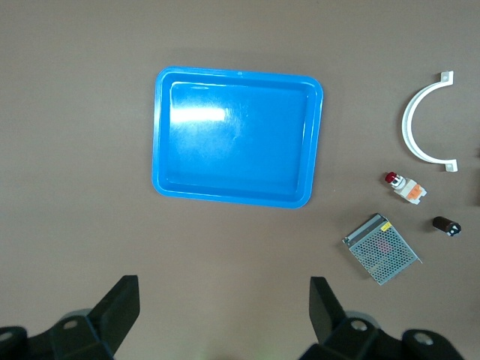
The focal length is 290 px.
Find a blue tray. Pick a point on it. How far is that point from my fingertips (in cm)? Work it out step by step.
Where the fingertips would meet: pixel (224, 293), depth ≈ 16.4 cm
Blue tray: pixel (159, 135), depth ≈ 60.1 cm
Ahead = object depth - fingertip depth = 60.1 - 16.4 = 43.7 cm
Right of the fingertips ≈ -16.1 cm
Down from the fingertips ≈ -16.1 cm
Total distance = √(ahead² + right² + down²) = √(43.7² + (-16.1)² + (-16.1)²) = 49.3 cm
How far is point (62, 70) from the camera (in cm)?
61.1
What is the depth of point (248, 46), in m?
0.585
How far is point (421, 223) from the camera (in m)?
0.627
